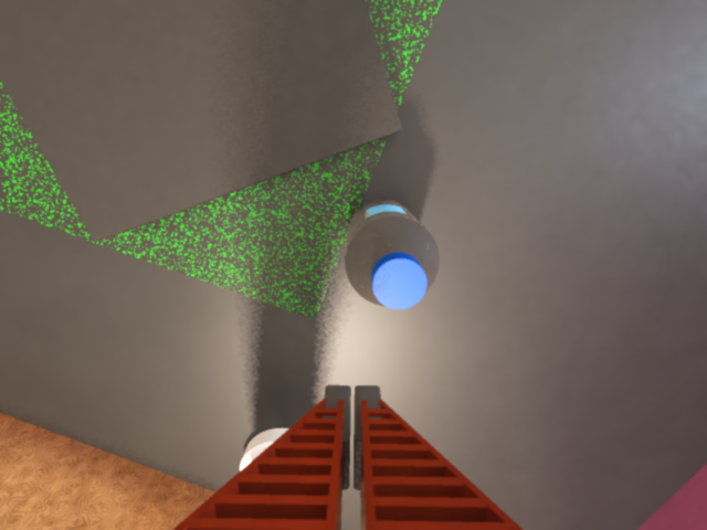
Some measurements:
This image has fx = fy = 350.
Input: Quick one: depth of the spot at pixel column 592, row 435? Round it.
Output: 15 in
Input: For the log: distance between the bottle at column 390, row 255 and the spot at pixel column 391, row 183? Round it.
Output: 5 in
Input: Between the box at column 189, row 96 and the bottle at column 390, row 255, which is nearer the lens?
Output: the bottle
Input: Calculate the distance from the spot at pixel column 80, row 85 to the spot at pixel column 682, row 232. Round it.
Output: 20 in
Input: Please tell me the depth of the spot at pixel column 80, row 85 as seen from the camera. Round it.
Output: 10 in
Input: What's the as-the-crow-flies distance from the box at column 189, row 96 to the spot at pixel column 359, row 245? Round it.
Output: 6 in
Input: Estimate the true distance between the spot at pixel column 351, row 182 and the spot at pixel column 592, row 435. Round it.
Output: 15 in
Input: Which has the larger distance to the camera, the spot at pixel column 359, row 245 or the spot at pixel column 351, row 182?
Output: the spot at pixel column 351, row 182
